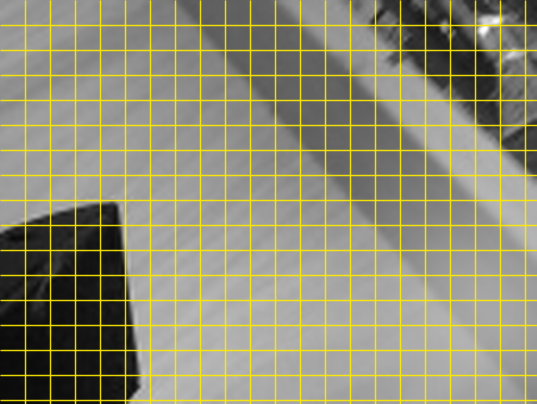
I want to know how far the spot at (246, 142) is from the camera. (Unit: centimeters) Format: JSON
{"value_cm": 27.6}
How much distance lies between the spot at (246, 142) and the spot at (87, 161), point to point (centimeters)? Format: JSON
{"value_cm": 5.3}
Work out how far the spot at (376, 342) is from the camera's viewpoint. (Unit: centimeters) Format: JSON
{"value_cm": 22.9}
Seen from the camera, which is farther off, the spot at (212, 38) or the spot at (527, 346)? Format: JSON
{"value": "spot at (212, 38)"}
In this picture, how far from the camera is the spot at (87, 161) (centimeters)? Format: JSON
{"value_cm": 28.7}
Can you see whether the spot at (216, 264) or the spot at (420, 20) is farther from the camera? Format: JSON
{"value": "spot at (216, 264)"}
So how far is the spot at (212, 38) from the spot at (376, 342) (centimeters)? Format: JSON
{"value_cm": 13.1}
